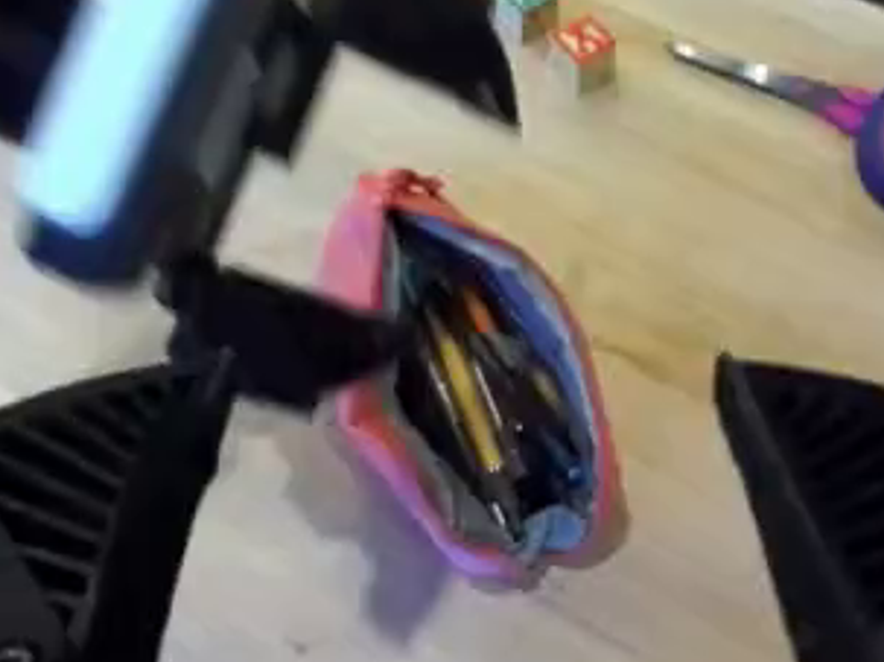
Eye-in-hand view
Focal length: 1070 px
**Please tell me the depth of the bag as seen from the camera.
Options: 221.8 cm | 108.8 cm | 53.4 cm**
53.4 cm

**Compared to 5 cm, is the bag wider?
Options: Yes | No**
Yes

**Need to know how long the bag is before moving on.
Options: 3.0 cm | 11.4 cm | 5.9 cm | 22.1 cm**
22.1 cm

